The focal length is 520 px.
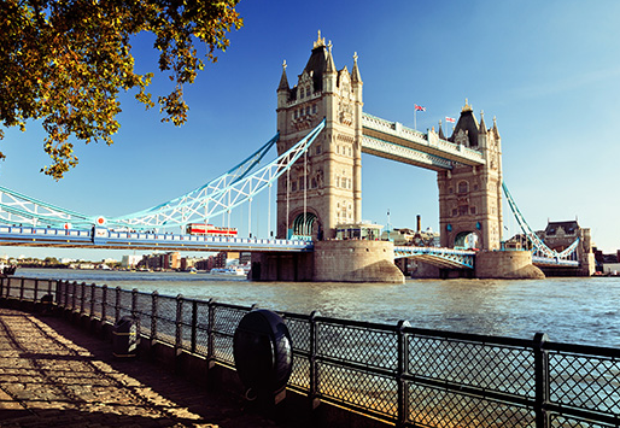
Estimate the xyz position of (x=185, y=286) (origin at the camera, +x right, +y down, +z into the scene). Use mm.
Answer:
(-12823, 7437, 53488)

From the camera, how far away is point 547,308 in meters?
28.6

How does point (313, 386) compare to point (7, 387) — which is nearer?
point (313, 386)

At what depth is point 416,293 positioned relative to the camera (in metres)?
40.4

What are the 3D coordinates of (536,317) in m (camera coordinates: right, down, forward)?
(10.27, 4.71, 23.28)

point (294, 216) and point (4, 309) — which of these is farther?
point (294, 216)

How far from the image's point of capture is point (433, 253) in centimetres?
6983

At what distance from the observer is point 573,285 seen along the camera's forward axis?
62.2 metres

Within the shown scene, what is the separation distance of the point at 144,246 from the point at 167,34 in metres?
46.0

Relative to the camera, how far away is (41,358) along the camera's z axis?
9712 millimetres

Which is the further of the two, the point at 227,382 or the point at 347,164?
the point at 347,164

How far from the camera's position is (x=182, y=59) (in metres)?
8.93

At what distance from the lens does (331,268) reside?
2262 inches

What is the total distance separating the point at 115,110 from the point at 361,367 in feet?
23.0

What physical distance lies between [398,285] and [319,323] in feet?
164

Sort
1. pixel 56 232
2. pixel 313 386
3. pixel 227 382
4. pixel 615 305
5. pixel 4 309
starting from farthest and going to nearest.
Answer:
pixel 56 232
pixel 615 305
pixel 4 309
pixel 227 382
pixel 313 386

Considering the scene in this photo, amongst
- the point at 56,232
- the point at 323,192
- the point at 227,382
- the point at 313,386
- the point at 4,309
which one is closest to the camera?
the point at 313,386

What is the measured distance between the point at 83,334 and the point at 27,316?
196 inches

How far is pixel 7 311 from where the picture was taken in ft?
59.4

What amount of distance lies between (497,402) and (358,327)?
5.64 feet

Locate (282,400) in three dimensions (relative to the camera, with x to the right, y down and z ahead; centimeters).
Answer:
(-33, 230, 641)

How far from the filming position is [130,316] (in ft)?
35.3

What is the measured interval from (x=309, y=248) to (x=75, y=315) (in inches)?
1794
